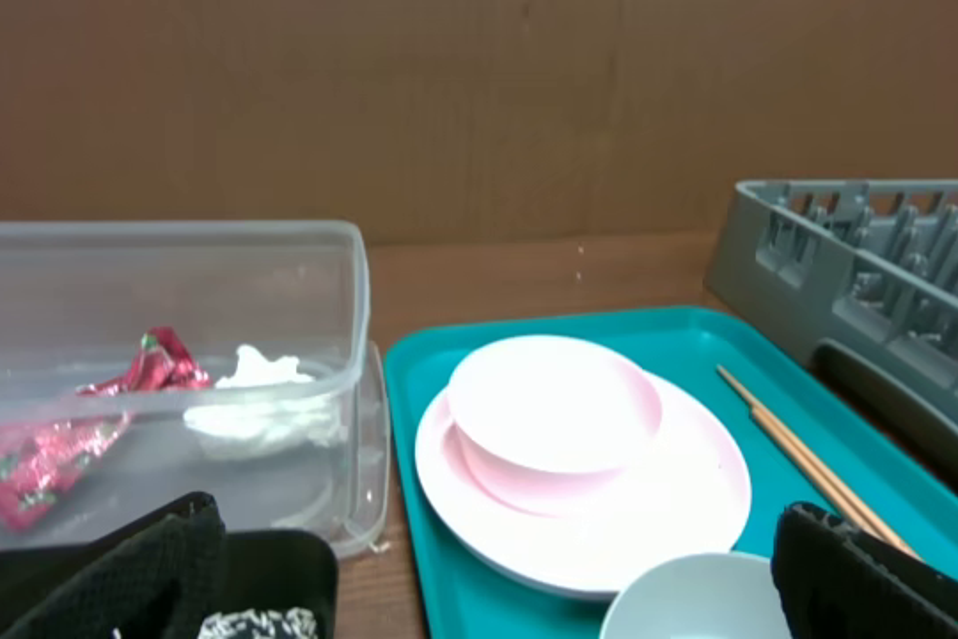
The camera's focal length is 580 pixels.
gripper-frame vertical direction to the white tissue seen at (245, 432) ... down
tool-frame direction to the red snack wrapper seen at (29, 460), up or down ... down
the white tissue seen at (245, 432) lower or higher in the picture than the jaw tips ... higher
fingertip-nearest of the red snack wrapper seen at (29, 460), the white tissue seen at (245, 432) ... the white tissue
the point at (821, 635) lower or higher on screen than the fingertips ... lower
